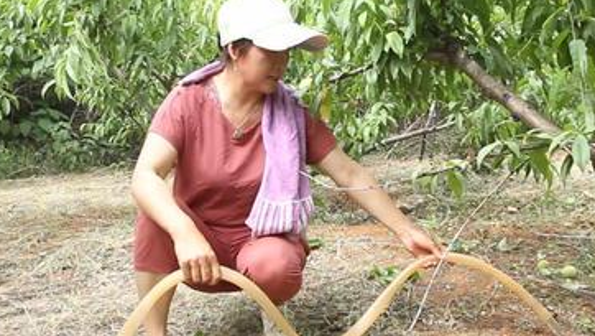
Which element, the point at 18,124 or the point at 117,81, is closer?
the point at 117,81

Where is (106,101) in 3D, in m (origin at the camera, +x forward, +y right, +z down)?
(4.65, -1.16, -0.41)

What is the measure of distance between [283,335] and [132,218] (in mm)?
2380

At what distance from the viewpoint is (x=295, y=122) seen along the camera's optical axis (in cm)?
197

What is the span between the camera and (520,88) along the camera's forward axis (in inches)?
109

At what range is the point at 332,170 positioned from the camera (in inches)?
79.7

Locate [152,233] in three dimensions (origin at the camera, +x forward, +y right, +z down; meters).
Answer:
(1.89, -0.36, 0.16)

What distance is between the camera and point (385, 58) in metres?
2.15

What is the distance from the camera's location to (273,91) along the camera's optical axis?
1.94 meters

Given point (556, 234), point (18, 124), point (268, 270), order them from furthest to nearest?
point (18, 124)
point (556, 234)
point (268, 270)

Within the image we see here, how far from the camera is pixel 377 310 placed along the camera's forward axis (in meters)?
1.92

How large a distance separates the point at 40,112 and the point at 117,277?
18.9 ft

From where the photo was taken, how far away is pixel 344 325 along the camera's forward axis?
2177 millimetres

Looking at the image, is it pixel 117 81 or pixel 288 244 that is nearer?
pixel 288 244

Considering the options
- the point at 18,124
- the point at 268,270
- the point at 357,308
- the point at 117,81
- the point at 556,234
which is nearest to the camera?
the point at 268,270

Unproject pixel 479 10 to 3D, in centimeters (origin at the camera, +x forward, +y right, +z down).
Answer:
(202, 49, -43)

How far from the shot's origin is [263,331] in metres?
2.11

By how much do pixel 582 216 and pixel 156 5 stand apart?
2.26 m

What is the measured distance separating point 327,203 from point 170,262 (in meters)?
2.41

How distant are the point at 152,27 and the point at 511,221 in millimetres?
1943

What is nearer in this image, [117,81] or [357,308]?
[357,308]

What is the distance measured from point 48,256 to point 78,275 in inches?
16.2

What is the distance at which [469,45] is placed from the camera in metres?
2.21
